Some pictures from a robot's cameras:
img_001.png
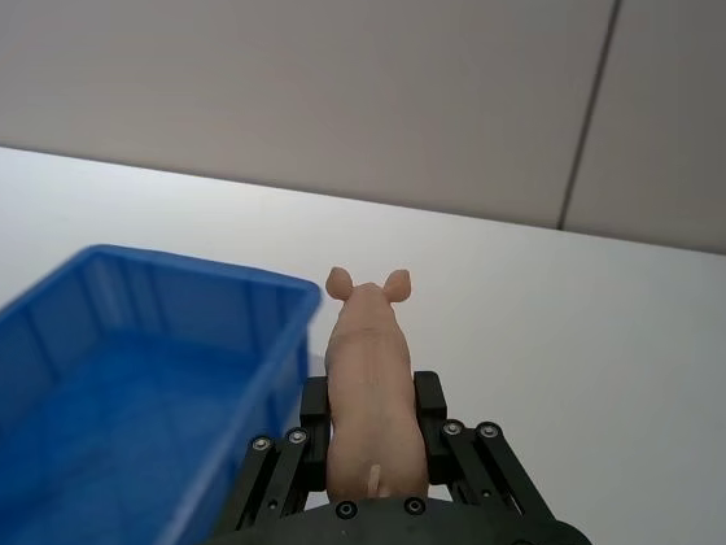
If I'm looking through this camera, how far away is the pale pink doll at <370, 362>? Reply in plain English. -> In this image, the depth of the pale pink doll at <370, 362> is roughly 165 mm.
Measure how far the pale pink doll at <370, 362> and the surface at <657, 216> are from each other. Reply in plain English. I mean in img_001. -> The pale pink doll at <370, 362> and the surface at <657, 216> are 445 mm apart.
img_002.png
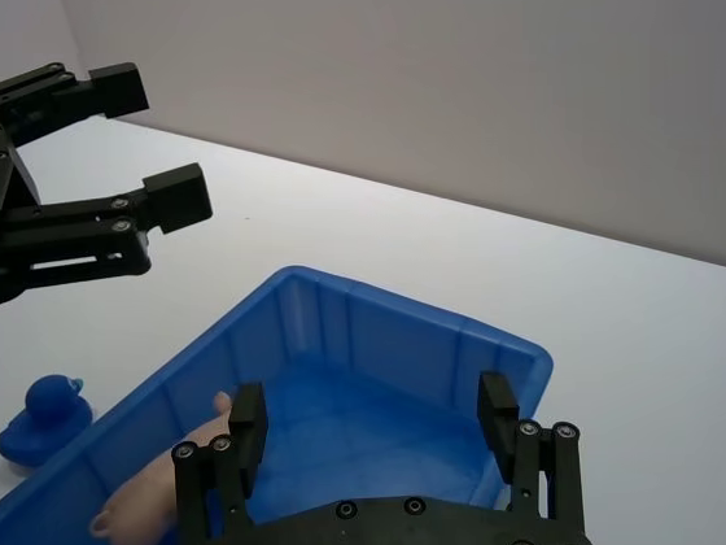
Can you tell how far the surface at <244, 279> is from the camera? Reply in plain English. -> Relative to the camera, the surface at <244, 279> sits at a depth of 453 mm.
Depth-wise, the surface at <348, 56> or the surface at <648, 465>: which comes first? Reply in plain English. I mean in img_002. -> The surface at <348, 56> and the surface at <648, 465> differ in depth, and the closer of them is the surface at <648, 465>.
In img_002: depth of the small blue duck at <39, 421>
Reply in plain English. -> From where the picture was taken, the small blue duck at <39, 421> is about 297 mm away.
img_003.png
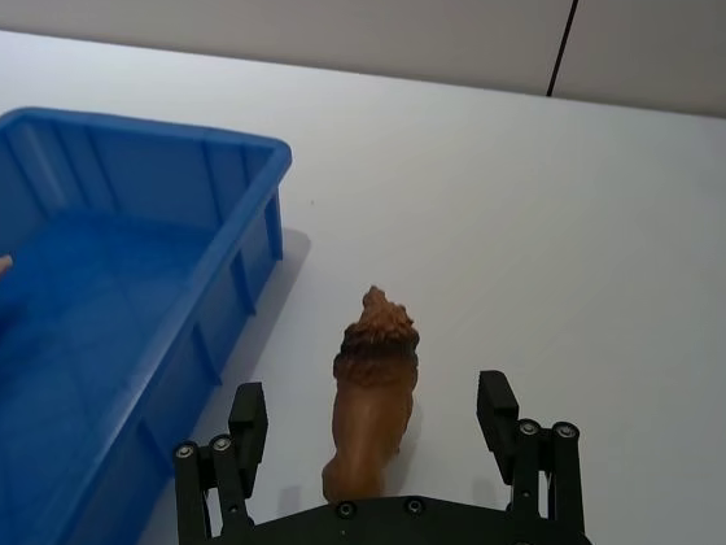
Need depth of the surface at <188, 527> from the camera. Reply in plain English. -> From the viewpoint of this photo, the surface at <188, 527> is 126 mm away.
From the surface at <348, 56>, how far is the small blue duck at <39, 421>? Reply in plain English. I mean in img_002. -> Measured point to point, the surface at <348, 56> and the small blue duck at <39, 421> are 423 mm apart.
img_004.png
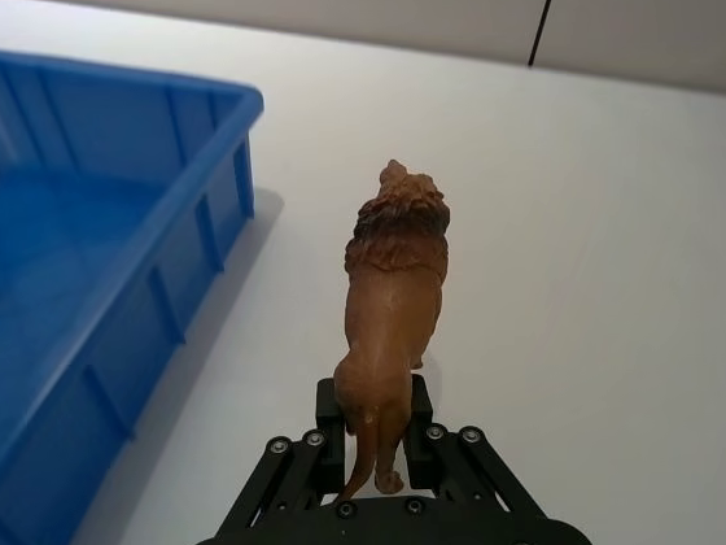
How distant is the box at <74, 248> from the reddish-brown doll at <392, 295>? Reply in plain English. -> A straight line from the reddish-brown doll at <392, 295> to the box at <74, 248> would be 199 mm long.
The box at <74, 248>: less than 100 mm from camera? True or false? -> false
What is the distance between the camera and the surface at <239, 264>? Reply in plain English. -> The surface at <239, 264> is at a depth of 273 mm.
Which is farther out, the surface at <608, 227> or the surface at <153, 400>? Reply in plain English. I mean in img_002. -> Checking the surface at <608, 227> against the surface at <153, 400>, the farther from the camera turns out to be the surface at <608, 227>.
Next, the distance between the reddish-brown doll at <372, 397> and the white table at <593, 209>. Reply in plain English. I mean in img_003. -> The 3D distance between the reddish-brown doll at <372, 397> and the white table at <593, 209> comes to 258 mm.
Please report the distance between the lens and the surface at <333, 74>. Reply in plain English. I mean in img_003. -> The estimated depth of the surface at <333, 74> from the camera is 496 mm.
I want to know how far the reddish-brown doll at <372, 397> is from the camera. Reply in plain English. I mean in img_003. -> The z-distance from the camera to the reddish-brown doll at <372, 397> is 190 mm.
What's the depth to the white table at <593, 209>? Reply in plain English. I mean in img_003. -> The camera sees the white table at <593, 209> at a depth of 368 mm.
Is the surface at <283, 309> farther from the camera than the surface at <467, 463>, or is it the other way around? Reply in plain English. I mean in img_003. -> Comparing how far the surface at <283, 309> and the surface at <467, 463> are from the camera, the farther is the surface at <283, 309>.
